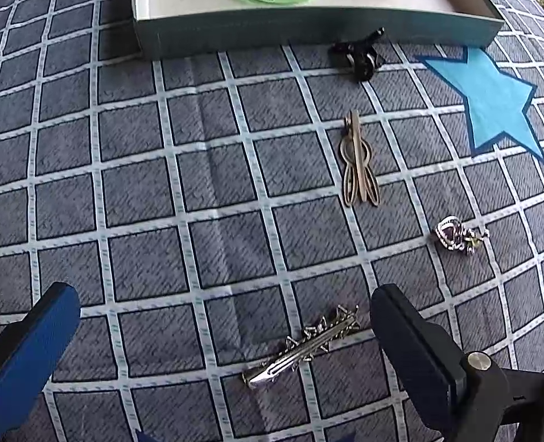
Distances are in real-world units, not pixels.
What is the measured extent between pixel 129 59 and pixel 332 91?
134 mm

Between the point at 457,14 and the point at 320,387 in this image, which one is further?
the point at 457,14

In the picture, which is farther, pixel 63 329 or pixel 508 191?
pixel 508 191

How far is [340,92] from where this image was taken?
0.205 m

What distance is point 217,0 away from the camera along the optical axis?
0.219m

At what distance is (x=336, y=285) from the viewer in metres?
0.171

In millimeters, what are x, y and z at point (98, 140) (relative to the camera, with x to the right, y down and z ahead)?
(-99, -45, 180)

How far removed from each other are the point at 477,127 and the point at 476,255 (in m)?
0.092

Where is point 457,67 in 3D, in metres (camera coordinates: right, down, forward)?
(0.150, -0.114, 0.230)

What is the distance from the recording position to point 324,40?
0.213 m

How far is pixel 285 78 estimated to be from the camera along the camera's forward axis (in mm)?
204

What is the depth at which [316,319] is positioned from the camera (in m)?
0.165

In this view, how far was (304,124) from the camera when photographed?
19.7 cm

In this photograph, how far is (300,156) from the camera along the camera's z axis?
0.626 feet

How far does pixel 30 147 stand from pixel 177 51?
0.112m

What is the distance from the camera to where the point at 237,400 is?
0.151 metres

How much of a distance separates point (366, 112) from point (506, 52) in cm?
19.0

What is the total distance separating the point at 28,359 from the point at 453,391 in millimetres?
101

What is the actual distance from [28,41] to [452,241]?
1.073 ft

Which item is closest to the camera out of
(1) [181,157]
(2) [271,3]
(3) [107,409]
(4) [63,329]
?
(4) [63,329]

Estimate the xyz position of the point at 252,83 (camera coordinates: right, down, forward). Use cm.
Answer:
(-1.0, -8.3, 20.1)

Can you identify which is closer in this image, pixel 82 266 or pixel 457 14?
pixel 82 266

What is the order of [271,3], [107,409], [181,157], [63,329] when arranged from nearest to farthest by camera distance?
[63,329], [107,409], [181,157], [271,3]
